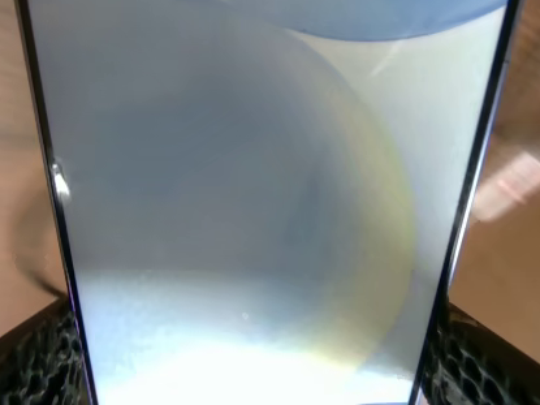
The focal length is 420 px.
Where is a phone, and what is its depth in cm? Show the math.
Location: (266, 70)
Edges: (47, 170), (478, 170)
Span in the image = 478 − 47 = 431 px
Actual span ≈ 7.5 cm
Distance from the camera = focal length × actual span / span in the image = 420 × 7.5 / 431 = 7.3 cm
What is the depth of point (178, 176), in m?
0.07
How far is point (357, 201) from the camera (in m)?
0.08
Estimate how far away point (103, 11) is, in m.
0.07
